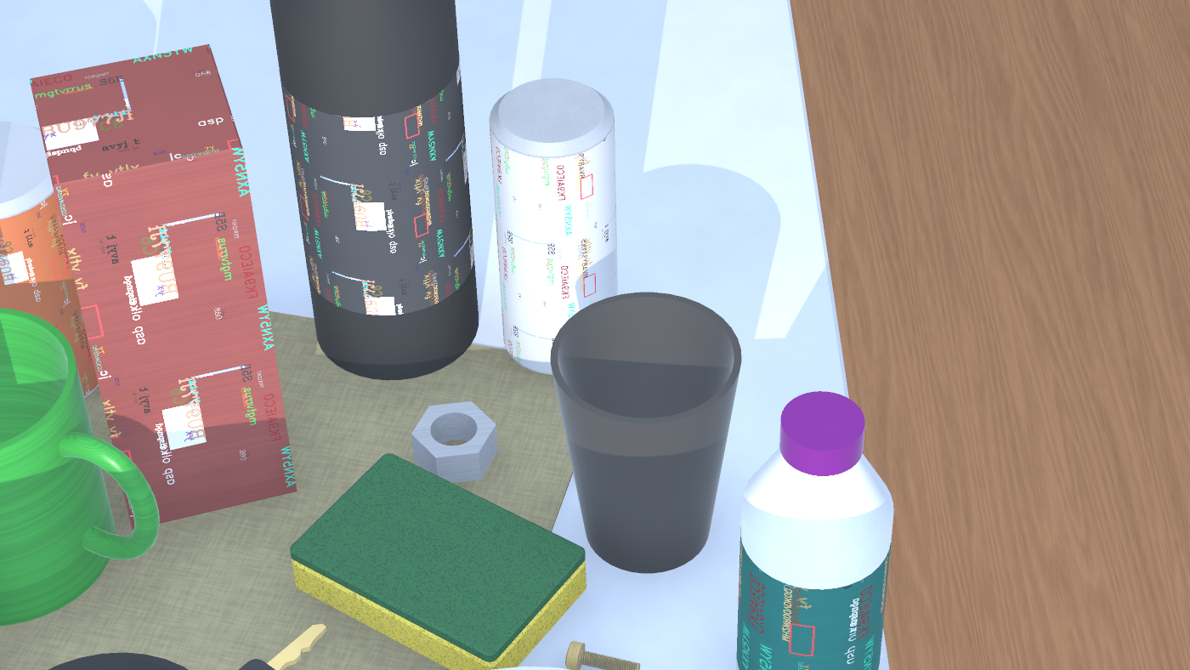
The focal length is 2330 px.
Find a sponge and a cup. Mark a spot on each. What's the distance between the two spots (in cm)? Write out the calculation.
Sponge: pixel (439, 568), depth ≈ 94.4 cm
Cup: pixel (646, 461), depth ≈ 91.5 cm
Difference across the image ≈ 9.5 cm
Depth difference = 94.4 - 91.5 = 2.9 cm
Straight-line distance = sqrt(difference across the image^2 + depth difference^2) = sqrt(9.5^2 + 2.9^2) = 9.9 cm
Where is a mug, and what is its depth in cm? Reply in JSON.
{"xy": [56, 478], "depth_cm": 92.5}
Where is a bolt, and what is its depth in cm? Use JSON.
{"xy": [594, 659], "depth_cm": 93.1}
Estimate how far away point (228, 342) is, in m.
0.942
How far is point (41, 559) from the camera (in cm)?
94.2
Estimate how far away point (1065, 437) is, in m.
2.142
